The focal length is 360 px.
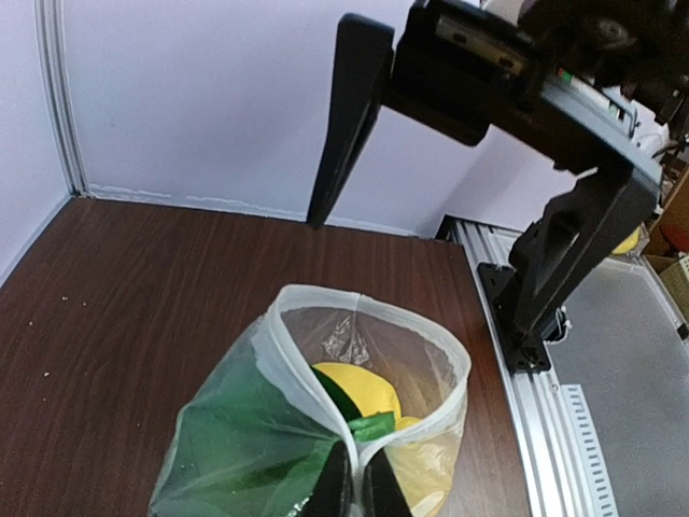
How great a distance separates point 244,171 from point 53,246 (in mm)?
338

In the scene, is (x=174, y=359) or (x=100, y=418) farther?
(x=174, y=359)

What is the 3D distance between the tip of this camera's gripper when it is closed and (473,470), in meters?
0.306

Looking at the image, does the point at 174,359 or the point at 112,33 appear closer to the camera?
the point at 174,359

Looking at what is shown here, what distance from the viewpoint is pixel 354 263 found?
51.8 cm

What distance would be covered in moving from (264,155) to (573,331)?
0.568 meters

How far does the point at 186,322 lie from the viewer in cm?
39.0

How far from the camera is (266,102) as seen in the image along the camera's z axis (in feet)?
1.608

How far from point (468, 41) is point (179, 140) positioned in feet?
1.762

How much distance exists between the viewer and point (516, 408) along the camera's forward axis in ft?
1.268

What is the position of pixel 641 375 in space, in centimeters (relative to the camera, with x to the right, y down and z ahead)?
(47.6, 17.5, 45.3)

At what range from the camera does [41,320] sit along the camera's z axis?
13.19 inches

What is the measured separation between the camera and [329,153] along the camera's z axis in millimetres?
118

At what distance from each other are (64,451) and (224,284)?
28.0 centimetres

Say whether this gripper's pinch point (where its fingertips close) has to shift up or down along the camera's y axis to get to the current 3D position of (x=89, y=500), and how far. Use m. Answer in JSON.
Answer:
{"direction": "down", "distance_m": 0.158}

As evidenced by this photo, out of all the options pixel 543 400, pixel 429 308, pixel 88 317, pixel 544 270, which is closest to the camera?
pixel 544 270

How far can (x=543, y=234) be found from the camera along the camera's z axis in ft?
0.518

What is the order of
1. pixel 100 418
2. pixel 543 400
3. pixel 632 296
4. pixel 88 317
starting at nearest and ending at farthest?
pixel 100 418 → pixel 88 317 → pixel 543 400 → pixel 632 296

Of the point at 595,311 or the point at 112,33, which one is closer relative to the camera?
the point at 112,33

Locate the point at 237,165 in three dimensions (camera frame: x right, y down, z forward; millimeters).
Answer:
(-192, -172, 560)

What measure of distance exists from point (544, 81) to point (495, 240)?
0.561 m

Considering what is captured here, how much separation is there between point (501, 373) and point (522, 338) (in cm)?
6.4

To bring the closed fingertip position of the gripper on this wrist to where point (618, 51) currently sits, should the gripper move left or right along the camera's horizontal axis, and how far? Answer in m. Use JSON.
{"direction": "right", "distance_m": 0.065}

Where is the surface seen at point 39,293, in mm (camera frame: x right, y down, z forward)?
(-422, 32, 359)

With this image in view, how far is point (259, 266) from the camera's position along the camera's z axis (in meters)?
0.477

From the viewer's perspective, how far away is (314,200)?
12.5 cm

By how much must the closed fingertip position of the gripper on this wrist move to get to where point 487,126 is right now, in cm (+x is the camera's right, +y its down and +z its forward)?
(6.1, -11.9, 5.8)
